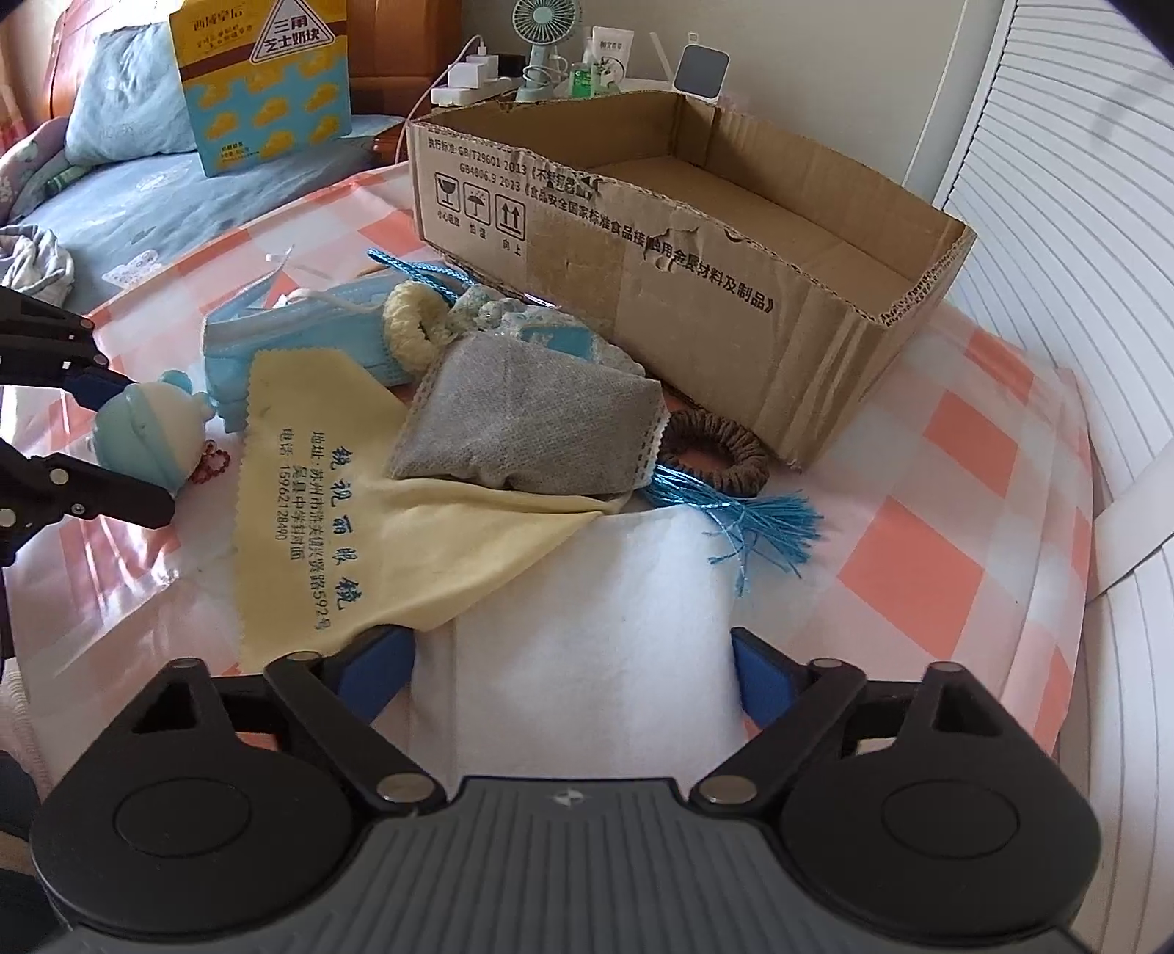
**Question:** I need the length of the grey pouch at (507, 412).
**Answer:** 86 millimetres.

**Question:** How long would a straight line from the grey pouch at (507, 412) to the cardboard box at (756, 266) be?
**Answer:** 93 millimetres.

